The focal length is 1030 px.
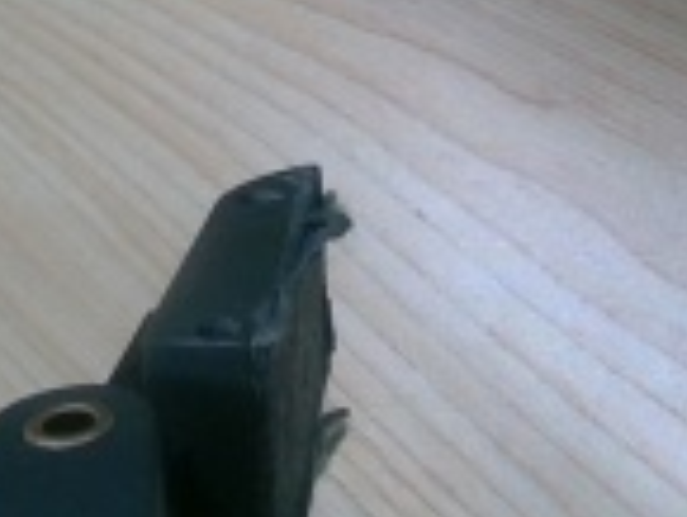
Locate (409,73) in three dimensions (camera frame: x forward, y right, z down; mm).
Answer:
(223, 15, -40)

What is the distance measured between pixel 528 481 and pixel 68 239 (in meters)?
0.121

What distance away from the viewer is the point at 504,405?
0.182m

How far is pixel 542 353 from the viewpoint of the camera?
183 millimetres

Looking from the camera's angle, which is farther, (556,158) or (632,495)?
(556,158)

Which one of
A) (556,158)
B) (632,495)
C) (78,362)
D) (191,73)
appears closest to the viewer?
(632,495)

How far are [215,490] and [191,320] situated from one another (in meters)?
0.012

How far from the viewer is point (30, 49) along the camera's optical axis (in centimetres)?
27.4

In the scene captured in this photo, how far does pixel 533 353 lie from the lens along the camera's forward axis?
0.183 metres

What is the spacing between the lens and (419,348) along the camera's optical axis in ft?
0.632

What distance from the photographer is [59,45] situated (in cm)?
27.1

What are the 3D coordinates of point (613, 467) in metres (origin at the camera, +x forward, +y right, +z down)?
(0.169, 0.045, 0.034)

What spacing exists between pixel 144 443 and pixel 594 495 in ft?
0.379

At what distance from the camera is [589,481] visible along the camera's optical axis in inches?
6.69

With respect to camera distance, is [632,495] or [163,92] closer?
[632,495]

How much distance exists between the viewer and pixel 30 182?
252 millimetres

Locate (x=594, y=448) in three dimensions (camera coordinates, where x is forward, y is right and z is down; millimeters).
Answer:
(172, 42, 32)

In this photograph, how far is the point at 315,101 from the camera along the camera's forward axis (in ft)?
0.752

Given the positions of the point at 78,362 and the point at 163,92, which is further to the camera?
the point at 163,92

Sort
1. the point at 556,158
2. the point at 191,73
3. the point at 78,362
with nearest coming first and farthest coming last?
the point at 556,158 → the point at 78,362 → the point at 191,73

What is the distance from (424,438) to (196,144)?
0.300 ft

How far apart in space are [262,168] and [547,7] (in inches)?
2.79

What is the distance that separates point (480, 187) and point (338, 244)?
0.031m
